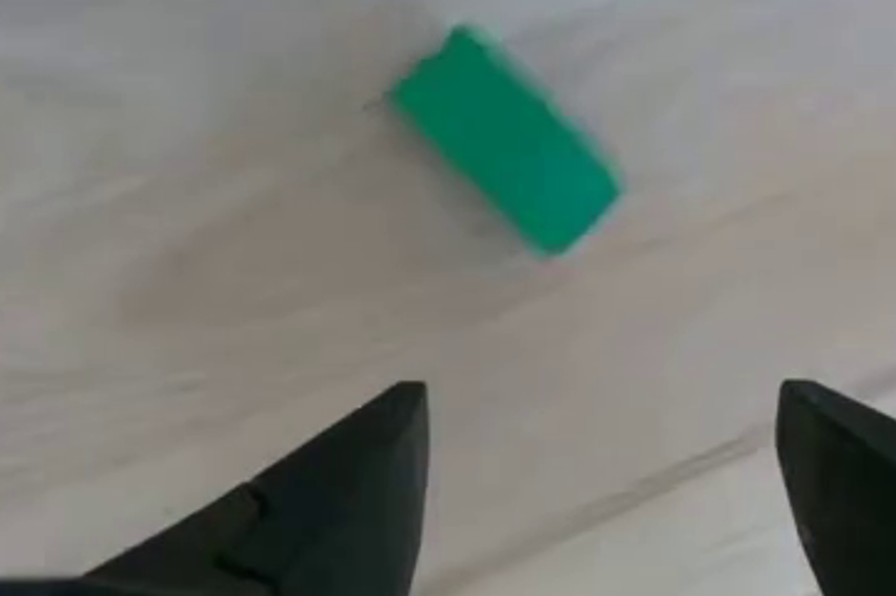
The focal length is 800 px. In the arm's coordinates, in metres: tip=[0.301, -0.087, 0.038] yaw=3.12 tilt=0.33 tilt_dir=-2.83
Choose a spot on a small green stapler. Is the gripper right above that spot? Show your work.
Small green stapler: at (501, 174)
Going straight down, the gripper lands at: (507, 315)
Offset right in the image ≈ -0.002 m
Offset up in the image ≈ 0.027 m
Image right, in the arm's axes = (cos(yaw), sin(yaw)) = (cos(3.12), sin(3.12)) = (-1.000, 0.022)
Image up, in the arm's axes = (-sin(yaw), cos(yaw)) = (-0.022, -1.000)
Move = offset right × image right + offset up × image up = -0.002 × (-1.000, 0.022) + 0.027 × (-0.022, -1.000) = (0.001, -0.027) m
Goal = tip + move = (0.301, -0.087) + (0.001, -0.027) = (0.302, -0.114) m
Distance to move = √(0.001² + (-0.027)²) = 0.027 m
Lined up (within 0.02 m)? 0.027 ≥ 0.02, so no
